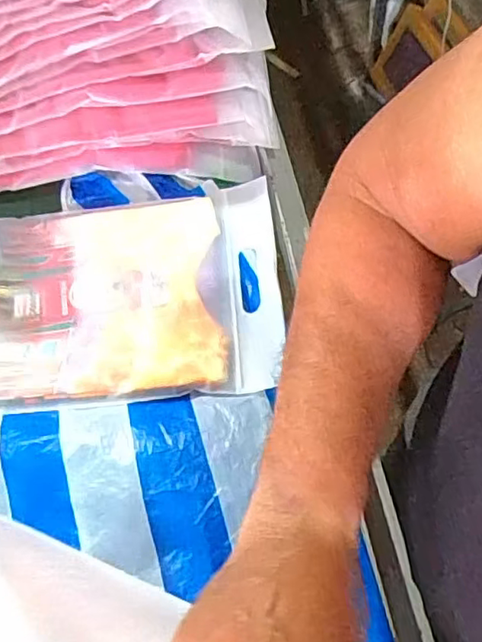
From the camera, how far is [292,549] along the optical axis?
293 mm

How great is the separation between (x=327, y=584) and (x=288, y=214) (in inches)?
18.98

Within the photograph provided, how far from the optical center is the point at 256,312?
591 millimetres

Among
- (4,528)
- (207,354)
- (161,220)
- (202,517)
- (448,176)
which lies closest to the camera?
(448,176)

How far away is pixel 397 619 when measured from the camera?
469 mm

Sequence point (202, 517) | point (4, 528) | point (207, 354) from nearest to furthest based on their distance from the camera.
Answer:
1. point (4, 528)
2. point (202, 517)
3. point (207, 354)

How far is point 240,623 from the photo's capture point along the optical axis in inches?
10.48

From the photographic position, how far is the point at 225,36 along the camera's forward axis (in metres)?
0.588

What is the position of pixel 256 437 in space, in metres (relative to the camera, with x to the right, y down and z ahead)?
(0.013, 0.100, 0.522)

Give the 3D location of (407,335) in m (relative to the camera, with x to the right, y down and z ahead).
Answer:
(0.097, 0.008, 0.349)

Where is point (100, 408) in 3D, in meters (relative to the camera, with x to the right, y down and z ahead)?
(-0.131, 0.080, 0.552)

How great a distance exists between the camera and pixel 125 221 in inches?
25.69

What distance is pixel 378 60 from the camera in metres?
1.994

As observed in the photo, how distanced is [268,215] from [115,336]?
0.205 meters

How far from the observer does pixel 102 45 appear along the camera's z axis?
583 mm

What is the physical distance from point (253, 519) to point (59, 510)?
0.255 m

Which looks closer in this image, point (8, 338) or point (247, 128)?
point (8, 338)

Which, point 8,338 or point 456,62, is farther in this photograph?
point 8,338

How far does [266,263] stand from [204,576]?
0.976 feet

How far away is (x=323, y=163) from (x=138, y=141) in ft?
4.556

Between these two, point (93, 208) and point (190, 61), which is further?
point (93, 208)

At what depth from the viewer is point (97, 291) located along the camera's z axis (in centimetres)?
60.5

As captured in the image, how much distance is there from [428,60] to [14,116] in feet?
5.976
